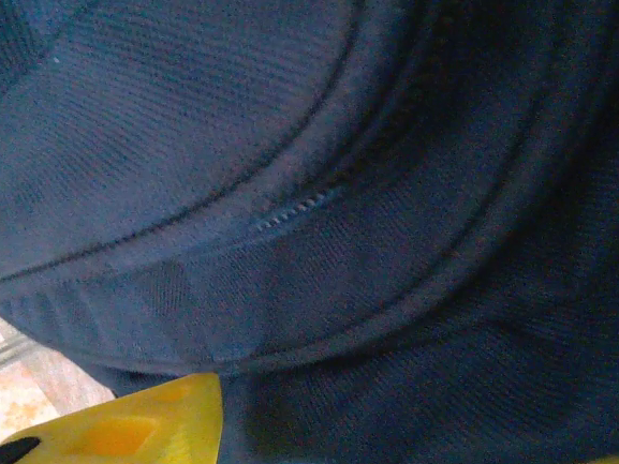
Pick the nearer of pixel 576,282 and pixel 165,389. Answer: pixel 576,282
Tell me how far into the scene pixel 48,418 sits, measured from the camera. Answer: 749 mm
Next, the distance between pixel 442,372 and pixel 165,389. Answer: 52 mm
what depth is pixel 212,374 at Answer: 89 mm
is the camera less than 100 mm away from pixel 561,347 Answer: yes
